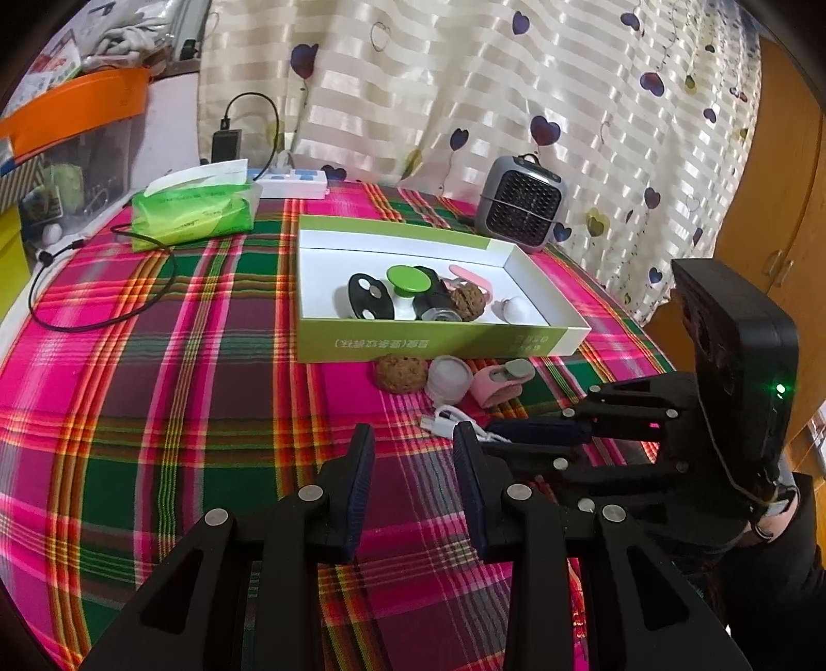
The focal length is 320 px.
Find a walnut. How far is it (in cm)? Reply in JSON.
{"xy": [400, 374], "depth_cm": 17.4}
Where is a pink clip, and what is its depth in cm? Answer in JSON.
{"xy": [501, 385], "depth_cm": 18.9}
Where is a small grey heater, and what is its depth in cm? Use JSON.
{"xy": [522, 204], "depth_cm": 39.6}
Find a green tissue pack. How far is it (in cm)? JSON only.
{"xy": [194, 212], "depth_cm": 23.2}
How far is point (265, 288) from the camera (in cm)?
22.4
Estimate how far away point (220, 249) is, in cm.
25.0
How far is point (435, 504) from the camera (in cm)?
14.4
